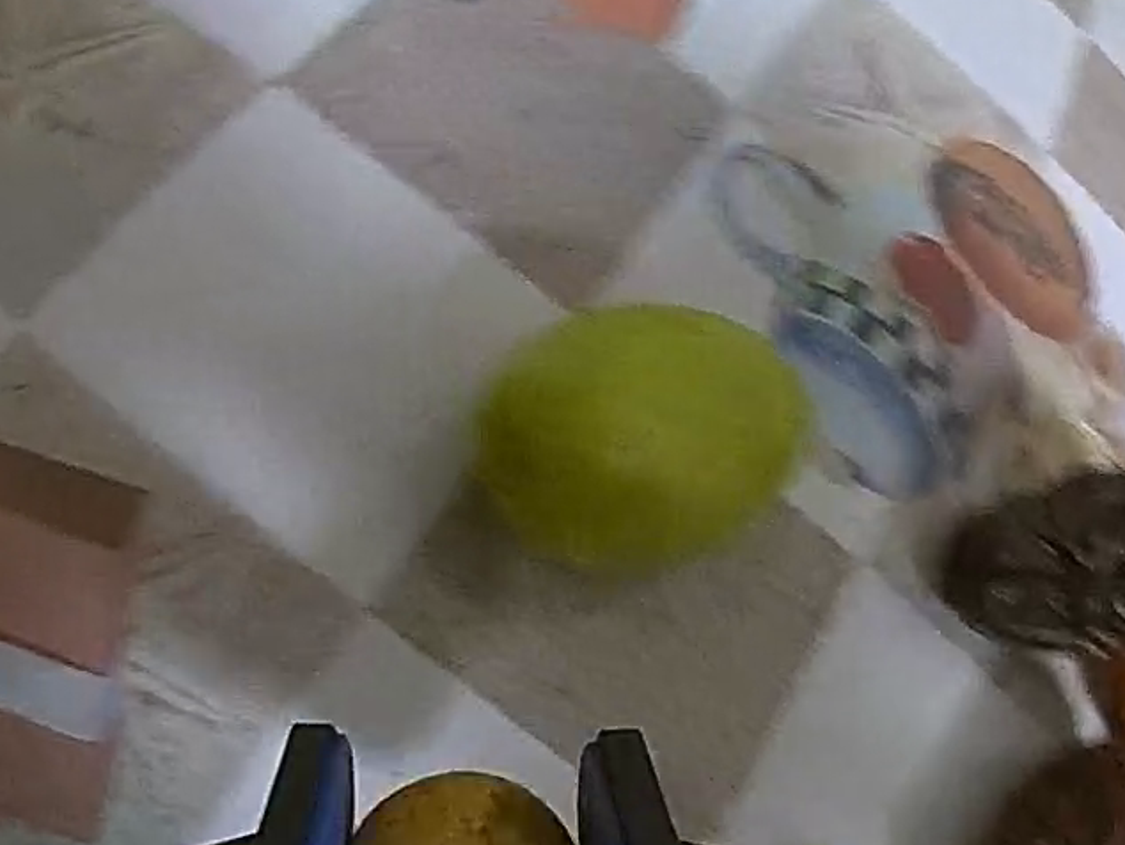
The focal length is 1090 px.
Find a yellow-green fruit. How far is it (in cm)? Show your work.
Location: (634, 434)
Opposite edges: (565, 320), (715, 546)
Size in pixels = √((715 - 565)² + (546 - 320)²) = 271 px
Physical size ≈ 3.7 cm
Distance from the camera = focal length · physical size / size in pixels = 1090 · 3.7 / 271 = 14.9 cm
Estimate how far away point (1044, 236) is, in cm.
22.0
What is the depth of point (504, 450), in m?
0.144
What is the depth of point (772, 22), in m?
0.211
